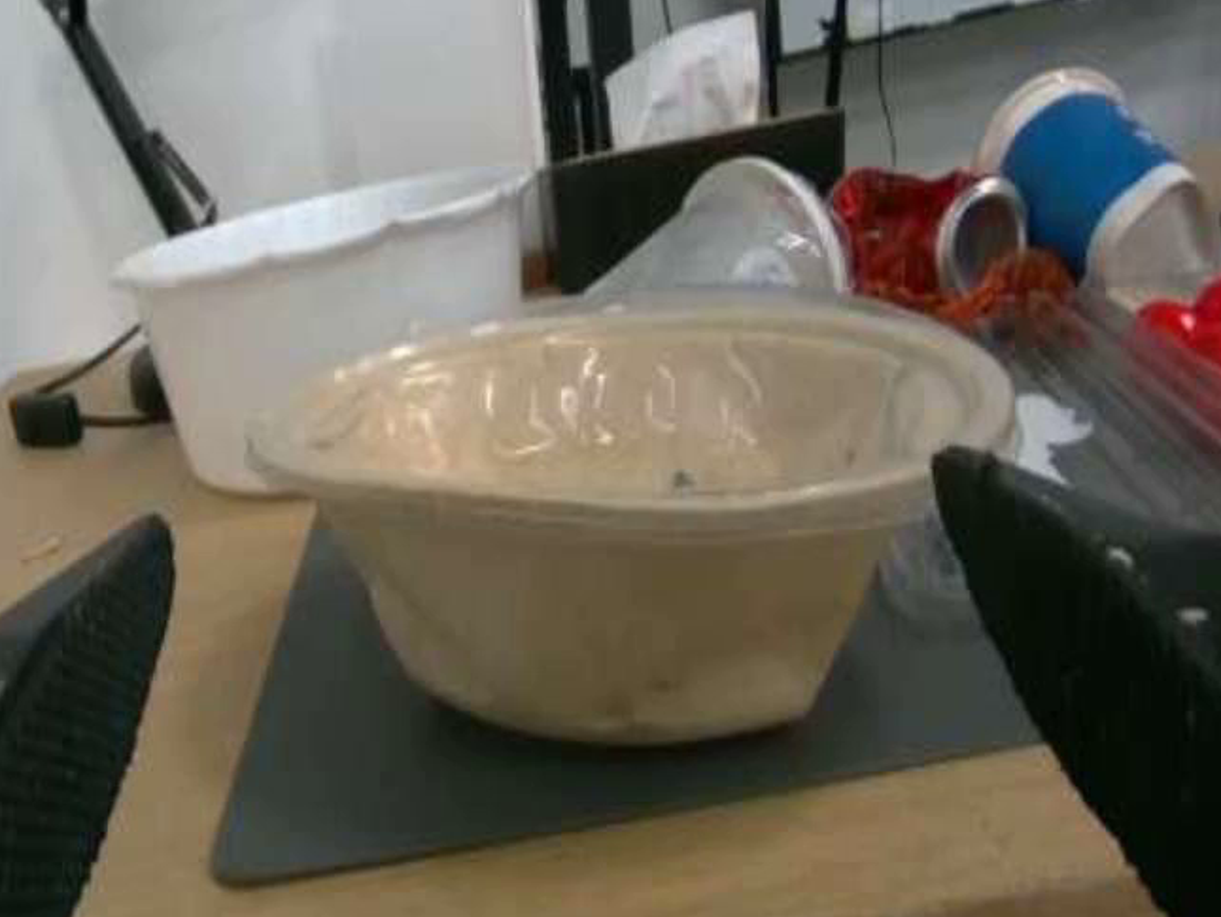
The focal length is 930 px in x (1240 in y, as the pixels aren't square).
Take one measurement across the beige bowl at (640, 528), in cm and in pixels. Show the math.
Physical span ~ 12.5 cm
Opposite edges: (620, 305), (661, 743)
Span in the image = sqrt((661 - 620)**2 + (743 - 305)**2) = 440 px
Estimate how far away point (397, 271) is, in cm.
40.7
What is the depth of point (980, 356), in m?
0.223
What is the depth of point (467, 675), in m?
0.234
